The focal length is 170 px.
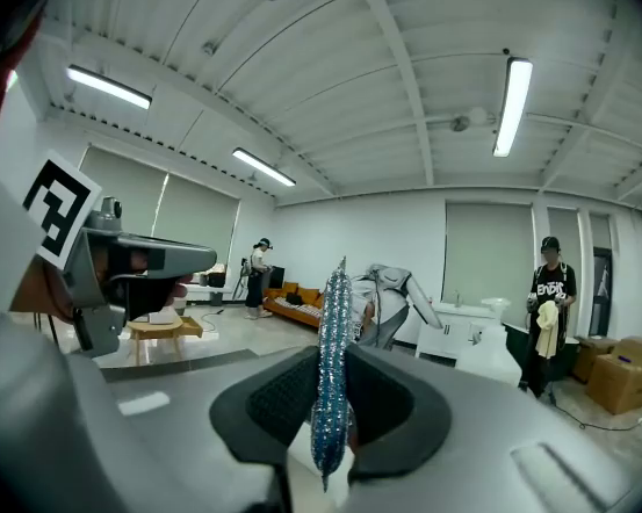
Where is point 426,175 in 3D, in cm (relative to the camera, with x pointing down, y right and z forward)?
(-114.9, 146.8, 210.8)

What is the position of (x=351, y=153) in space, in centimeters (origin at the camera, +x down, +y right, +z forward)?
(-145.0, 40.9, 225.6)

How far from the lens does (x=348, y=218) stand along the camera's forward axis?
326.6cm

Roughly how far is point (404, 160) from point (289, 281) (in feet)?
10.58

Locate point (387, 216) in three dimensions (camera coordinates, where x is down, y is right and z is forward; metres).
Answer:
(-0.689, 1.121, 2.836)

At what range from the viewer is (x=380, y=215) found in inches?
114.65

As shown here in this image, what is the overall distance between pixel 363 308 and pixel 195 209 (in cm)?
366.7

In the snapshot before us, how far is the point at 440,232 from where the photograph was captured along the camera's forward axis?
2.30m

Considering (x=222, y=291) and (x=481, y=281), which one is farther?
(x=222, y=291)

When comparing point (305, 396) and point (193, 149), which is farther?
point (193, 149)

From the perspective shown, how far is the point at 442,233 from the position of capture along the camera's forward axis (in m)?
2.28

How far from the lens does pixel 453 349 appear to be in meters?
1.66

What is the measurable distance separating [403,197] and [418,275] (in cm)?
131.7

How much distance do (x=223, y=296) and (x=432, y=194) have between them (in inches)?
174.59

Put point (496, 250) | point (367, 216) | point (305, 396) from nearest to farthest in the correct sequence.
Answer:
point (305, 396), point (496, 250), point (367, 216)

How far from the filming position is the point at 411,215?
8.507 feet

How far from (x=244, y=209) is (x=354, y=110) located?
3.12 m

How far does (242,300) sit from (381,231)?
333.5 centimetres

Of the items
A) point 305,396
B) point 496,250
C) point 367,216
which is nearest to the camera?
point 305,396

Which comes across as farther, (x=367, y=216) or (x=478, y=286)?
(x=367, y=216)

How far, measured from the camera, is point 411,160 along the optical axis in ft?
6.92

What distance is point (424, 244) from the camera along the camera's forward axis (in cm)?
243.5

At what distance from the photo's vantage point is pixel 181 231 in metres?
2.96
